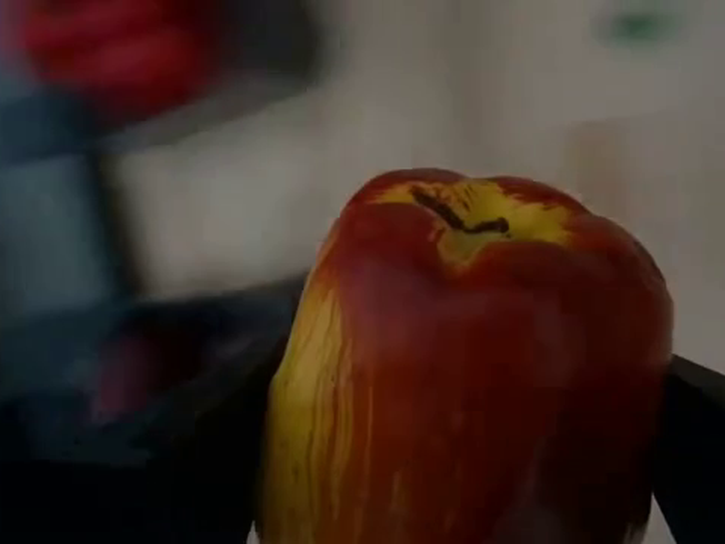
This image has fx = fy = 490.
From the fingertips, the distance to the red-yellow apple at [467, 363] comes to 5 cm.
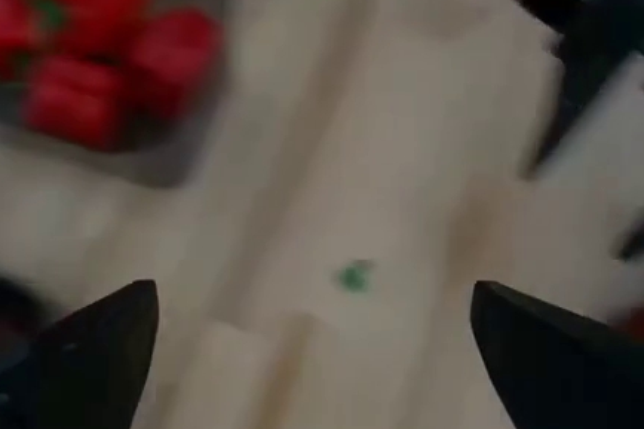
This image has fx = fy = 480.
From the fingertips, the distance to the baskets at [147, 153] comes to 28 cm.
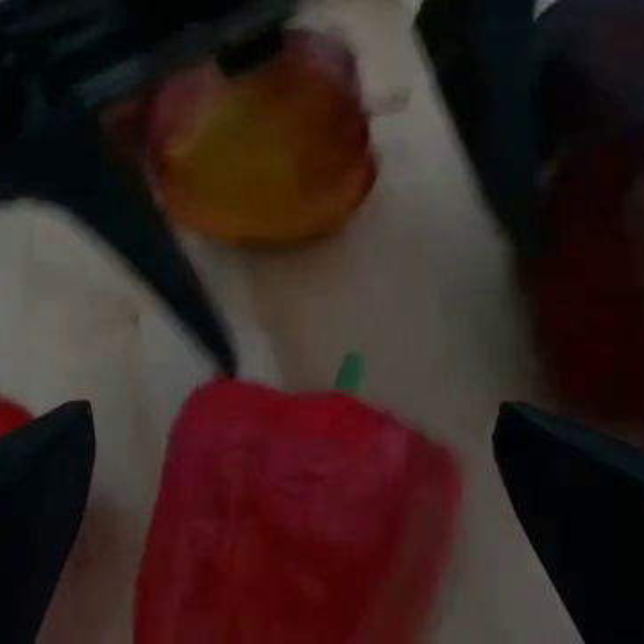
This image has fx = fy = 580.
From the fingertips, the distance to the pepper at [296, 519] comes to 2 cm.
